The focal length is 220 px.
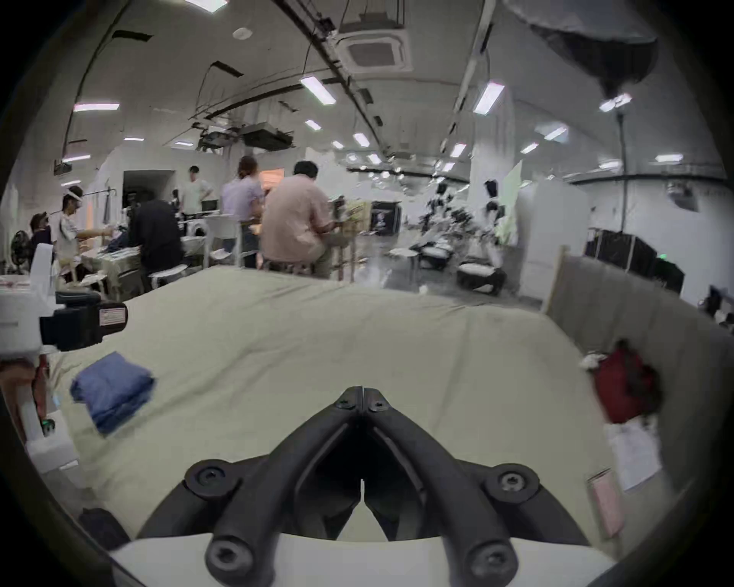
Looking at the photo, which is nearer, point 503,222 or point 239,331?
point 239,331

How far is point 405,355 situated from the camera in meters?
0.56

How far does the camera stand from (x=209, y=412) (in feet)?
0.97

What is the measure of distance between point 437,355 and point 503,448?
31.2 cm

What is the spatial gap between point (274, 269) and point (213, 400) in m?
1.26

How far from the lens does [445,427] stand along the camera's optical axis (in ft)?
1.13

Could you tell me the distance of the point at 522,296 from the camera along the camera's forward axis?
257.1cm

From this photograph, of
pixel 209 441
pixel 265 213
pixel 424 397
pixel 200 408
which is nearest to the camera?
pixel 209 441

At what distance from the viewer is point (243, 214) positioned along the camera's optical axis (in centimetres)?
152.2

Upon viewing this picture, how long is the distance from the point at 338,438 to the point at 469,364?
0.56 meters

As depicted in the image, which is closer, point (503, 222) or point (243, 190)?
point (243, 190)

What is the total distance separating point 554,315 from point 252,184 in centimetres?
219.5

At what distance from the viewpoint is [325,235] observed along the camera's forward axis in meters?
1.63

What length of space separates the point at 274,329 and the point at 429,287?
2.44 m

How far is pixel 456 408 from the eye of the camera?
39.0 cm

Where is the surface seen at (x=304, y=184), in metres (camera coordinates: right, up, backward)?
(-0.431, 0.765, -1.358)

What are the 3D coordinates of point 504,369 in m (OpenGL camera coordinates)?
(0.387, -0.213, -0.511)

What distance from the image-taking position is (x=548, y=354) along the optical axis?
1.883ft

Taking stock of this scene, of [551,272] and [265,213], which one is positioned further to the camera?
[551,272]

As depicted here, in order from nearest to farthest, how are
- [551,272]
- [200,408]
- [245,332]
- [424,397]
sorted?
1. [200,408]
2. [424,397]
3. [245,332]
4. [551,272]

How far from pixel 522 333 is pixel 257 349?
92.2 cm

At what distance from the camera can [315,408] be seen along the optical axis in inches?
14.49

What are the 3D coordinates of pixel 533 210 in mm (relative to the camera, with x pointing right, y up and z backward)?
(2197, 1095, -2174)
